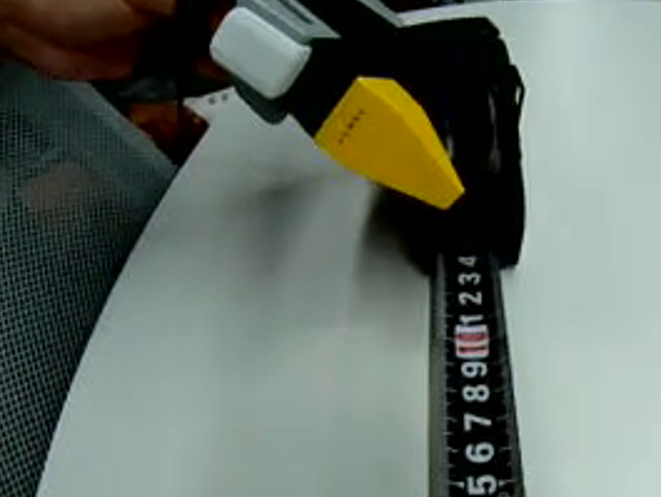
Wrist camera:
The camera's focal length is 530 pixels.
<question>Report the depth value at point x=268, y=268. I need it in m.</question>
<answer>I'd estimate 0.238 m.</answer>
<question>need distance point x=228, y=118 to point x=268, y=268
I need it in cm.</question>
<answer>19.6 cm or so.</answer>
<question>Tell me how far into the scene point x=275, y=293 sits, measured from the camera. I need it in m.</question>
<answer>Looks like 0.224 m.</answer>
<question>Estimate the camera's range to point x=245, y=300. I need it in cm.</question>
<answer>Estimated at 22.7 cm.</answer>
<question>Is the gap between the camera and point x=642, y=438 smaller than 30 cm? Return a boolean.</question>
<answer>true</answer>
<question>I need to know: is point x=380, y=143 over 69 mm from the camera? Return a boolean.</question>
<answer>true</answer>
